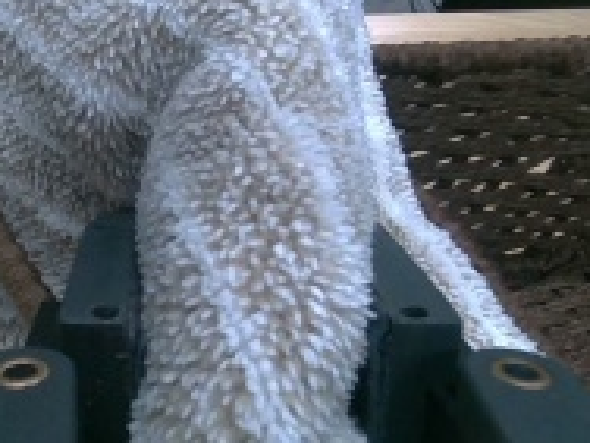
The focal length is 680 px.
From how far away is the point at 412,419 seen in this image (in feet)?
0.269

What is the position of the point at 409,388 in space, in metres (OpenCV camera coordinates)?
(0.013, 0.019, 0.082)

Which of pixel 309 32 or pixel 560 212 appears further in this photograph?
pixel 560 212

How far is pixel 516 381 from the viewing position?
7.7 centimetres

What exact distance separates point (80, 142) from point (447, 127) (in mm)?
168

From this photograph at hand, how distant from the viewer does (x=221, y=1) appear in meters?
0.092

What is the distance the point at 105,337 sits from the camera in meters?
0.073

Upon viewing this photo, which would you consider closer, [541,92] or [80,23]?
[80,23]

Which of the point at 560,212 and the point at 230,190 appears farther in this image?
the point at 560,212

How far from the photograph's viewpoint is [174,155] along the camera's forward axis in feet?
0.286

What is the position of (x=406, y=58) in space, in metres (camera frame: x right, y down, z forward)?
(0.033, -0.050, 0.220)

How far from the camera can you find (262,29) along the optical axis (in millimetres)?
92

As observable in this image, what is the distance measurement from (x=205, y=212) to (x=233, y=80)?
18mm

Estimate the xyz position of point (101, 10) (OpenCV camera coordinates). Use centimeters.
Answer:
(-2.7, -3.0, 9.3)

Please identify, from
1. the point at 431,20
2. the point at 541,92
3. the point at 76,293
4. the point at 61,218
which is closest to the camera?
the point at 76,293

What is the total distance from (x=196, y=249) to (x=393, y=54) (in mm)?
153

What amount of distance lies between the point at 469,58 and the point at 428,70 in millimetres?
15

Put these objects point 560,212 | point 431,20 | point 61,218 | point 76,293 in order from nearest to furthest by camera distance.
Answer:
point 76,293, point 61,218, point 560,212, point 431,20

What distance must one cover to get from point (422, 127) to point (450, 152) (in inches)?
0.78

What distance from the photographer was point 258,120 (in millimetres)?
88

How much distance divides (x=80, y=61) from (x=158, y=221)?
0.028 m

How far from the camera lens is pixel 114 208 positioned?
0.105 m

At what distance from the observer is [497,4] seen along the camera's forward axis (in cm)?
156.6
